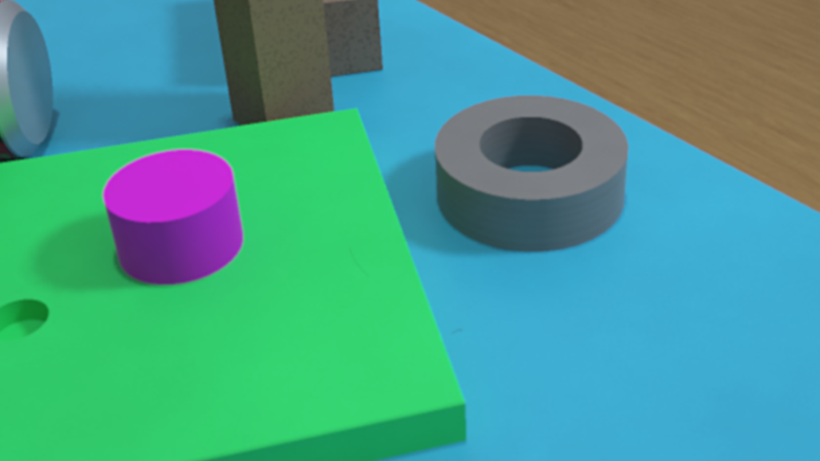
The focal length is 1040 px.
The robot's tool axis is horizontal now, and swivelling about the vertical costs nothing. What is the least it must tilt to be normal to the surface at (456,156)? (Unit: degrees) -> approx. 90°
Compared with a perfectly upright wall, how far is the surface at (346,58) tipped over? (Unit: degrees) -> approx. 0°
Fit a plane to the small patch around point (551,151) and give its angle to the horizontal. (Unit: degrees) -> approx. 90°
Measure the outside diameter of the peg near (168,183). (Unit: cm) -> approx. 3.5 cm
